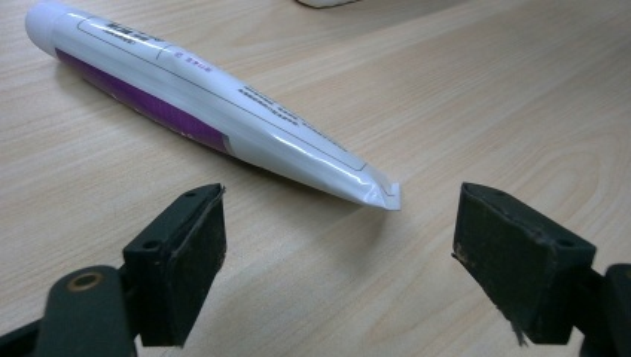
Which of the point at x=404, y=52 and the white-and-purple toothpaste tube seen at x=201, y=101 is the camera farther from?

I think the point at x=404, y=52.

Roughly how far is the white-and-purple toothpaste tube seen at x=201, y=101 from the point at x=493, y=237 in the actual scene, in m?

Around 0.122 m, point to point.

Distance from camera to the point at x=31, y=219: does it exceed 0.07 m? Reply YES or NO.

YES

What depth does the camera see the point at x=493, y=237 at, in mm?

81 mm or so.

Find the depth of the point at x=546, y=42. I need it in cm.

Looks like 25.8 cm.

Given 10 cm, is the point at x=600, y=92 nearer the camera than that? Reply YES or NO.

NO

